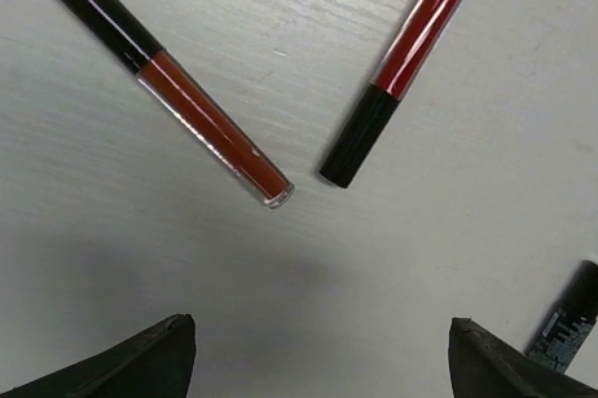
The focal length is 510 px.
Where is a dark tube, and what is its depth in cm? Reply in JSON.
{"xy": [574, 317], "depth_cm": 24.8}
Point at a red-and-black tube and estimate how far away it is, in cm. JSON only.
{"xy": [405, 66], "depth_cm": 18.2}
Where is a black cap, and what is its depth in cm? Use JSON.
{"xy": [117, 30], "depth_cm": 15.6}
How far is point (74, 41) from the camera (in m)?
0.164
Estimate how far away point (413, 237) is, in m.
0.224
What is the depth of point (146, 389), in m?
0.115
